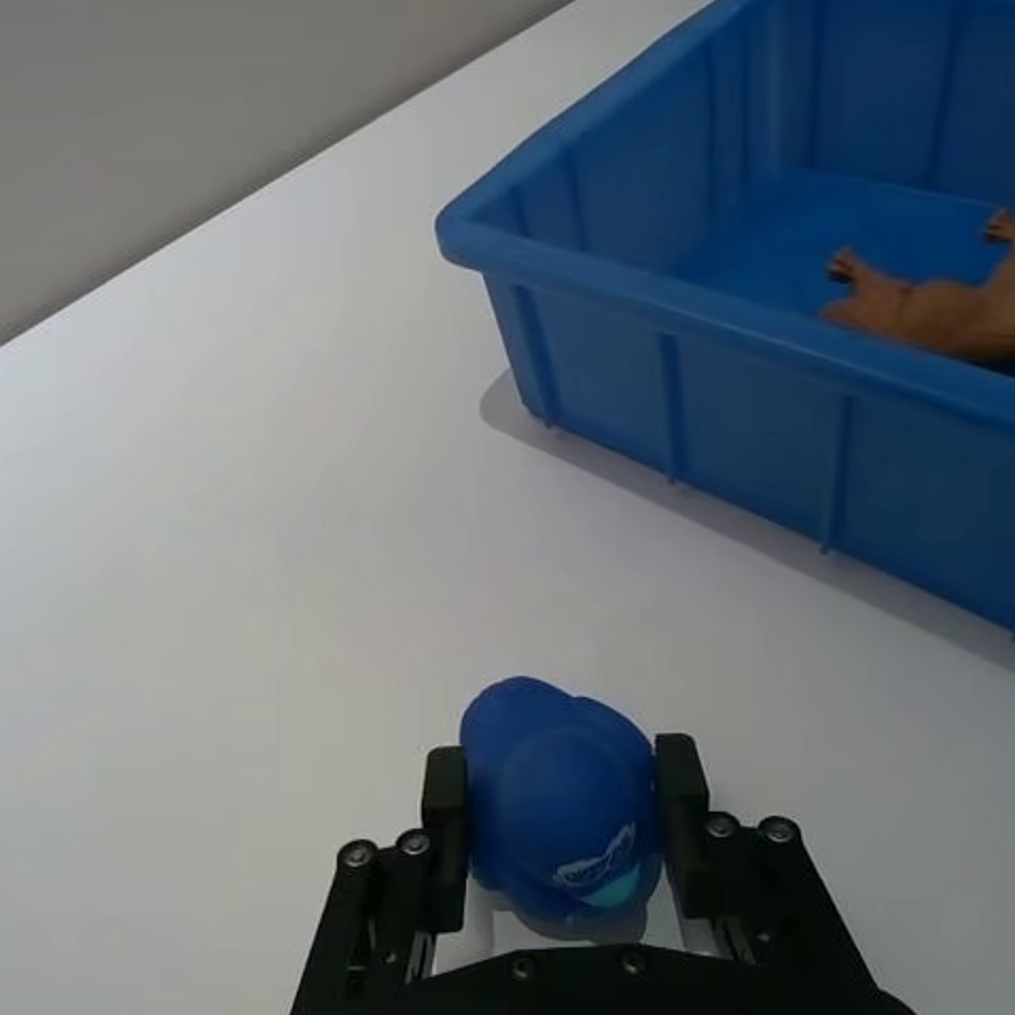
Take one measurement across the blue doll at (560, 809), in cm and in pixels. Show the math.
Real size ≈ 3.6 cm
Edges: (472, 818), (658, 801)
Size in pixels = √((658 − 472)² + (818 − 801)²) = 187 px
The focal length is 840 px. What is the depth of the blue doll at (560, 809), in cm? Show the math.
Distance = focal length × real size ÷ size in pixels = 840 × 3.6 ÷ 187 = 16.2 cm
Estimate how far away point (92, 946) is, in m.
0.17
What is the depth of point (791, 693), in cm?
18.5
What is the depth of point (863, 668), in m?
0.18
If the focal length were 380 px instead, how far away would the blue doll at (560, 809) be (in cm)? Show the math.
Distance = focal length × real size ÷ size in pixels = 380 × 3.6 ÷ 187 = 7.3 cm
